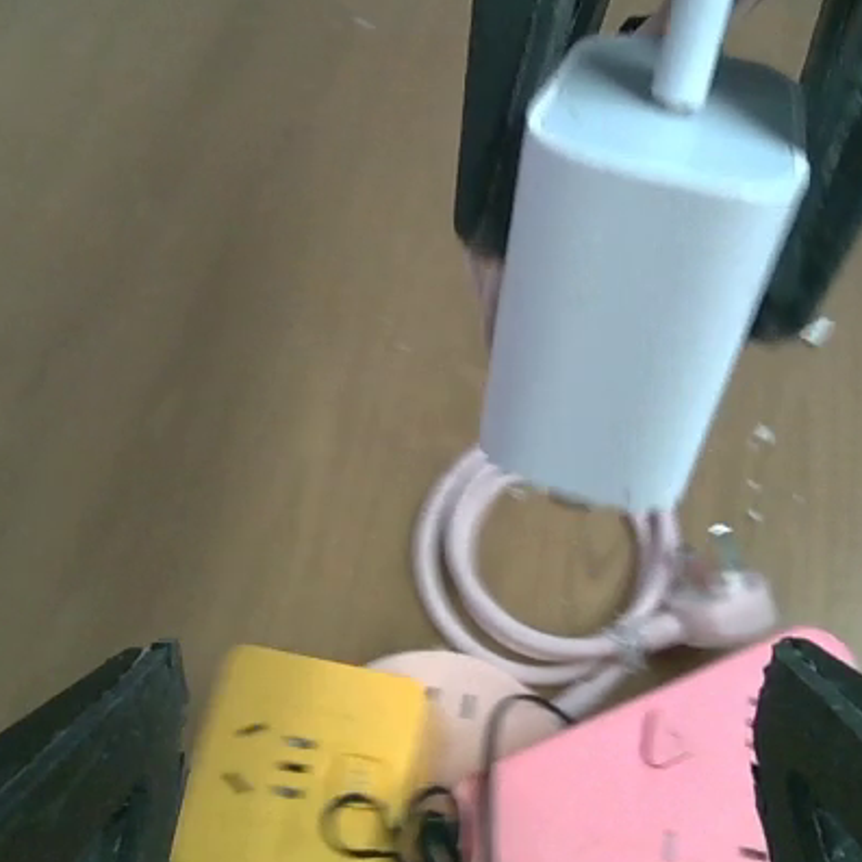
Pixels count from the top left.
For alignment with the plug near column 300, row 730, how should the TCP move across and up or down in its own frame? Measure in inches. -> Left 1.8 in and down 4.5 in
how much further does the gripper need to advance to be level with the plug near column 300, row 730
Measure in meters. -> 0.100 m
